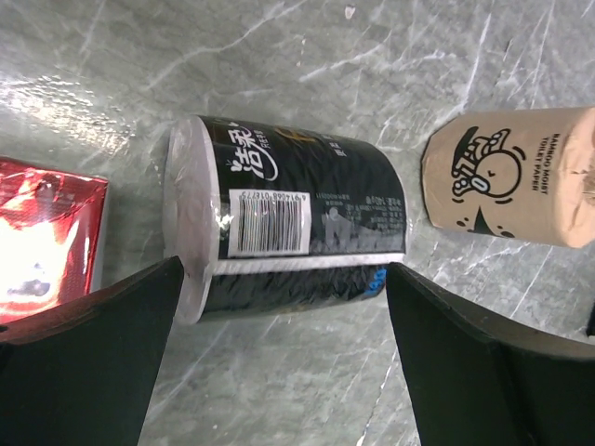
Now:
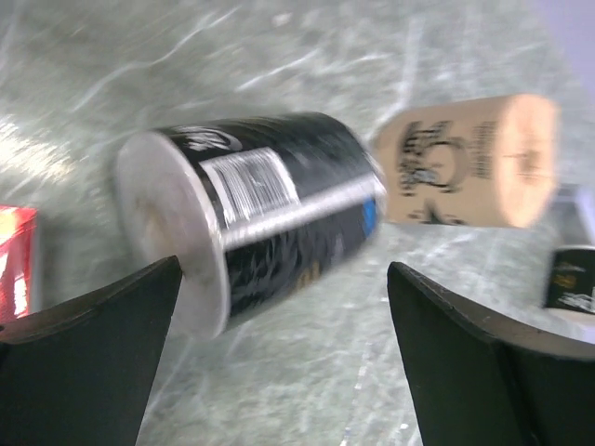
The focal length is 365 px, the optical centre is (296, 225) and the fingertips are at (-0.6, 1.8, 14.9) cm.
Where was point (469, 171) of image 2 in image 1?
[526, 183]
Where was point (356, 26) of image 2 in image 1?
[424, 23]
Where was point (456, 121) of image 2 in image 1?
[519, 130]
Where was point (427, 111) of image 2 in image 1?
[488, 116]
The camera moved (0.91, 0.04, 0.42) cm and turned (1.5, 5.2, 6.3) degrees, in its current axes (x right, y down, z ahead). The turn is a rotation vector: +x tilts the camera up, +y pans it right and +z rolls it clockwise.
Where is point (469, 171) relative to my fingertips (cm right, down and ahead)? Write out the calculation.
Match in image 1: (526, 183)
Lens distortion: small
With the camera's turn undone = (526, 183) rotated by (-1.5, -5.2, -6.3) degrees = (476, 173)
Shift in x = 476 - 469 = 7 px, too small to triangulate
Depth by eye ≈ 25.5 cm
Right of the camera = (x - centre x) · depth / focal length = (469 - 296) · 25.5 / 365 = 12.1 cm
Down from the camera = (y - centre y) · depth / focal length = (171 - 225) · 25.5 / 365 = -3.8 cm
Offset = (right, down, depth) - fingertips = (12.1, -3.8, 25.5) - (-0.6, 1.8, 14.9) = (12.7, -5.6, 10.6) cm
Between the fingers? no
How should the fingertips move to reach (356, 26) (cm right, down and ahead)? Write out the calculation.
Match in image 1: (424, 23)
Lens distortion: small
With the camera's turn undone = (424, 23) rotated by (-1.5, -5.2, -6.3) degrees = (365, 29)
Shift in x = 365 - 356 = 9 px, too small to triangulate
Depth by eye ≈ 31.3 cm
Right of the camera = (x - centre x) · depth / focal length = (356 - 296) · 31.3 / 365 = 5.1 cm
Down from the camera = (y - centre y) · depth / focal length = (26 - 225) · 31.3 / 365 = -17.1 cm
Offset = (right, down, depth) - fingertips = (5.1, -17.1, 31.3) - (-0.6, 1.8, 14.9) = (5.7, -18.9, 16.4) cm
Between the fingers? no
